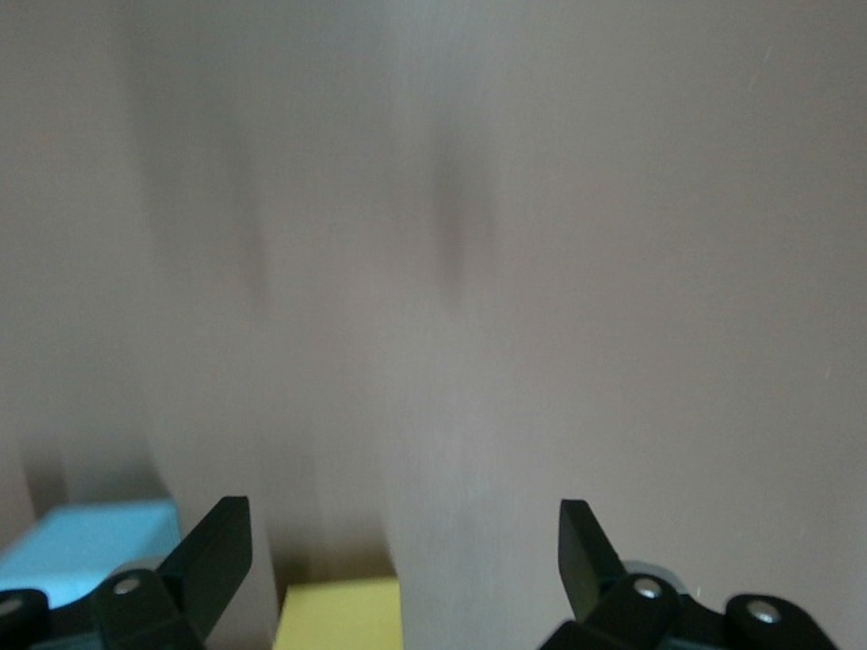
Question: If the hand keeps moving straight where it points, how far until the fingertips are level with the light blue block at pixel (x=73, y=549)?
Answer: 7.4 cm

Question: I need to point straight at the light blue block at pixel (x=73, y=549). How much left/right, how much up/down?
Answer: 15.9 cm left and 4.6 cm down

